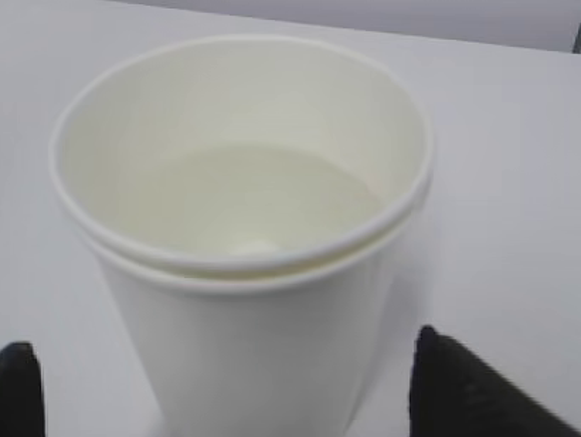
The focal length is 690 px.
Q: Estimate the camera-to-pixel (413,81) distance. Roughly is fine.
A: 12 in
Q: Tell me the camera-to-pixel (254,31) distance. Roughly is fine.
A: 14 in
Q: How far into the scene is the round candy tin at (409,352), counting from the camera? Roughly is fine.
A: Not visible
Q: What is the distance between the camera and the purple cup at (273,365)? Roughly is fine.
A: Not found
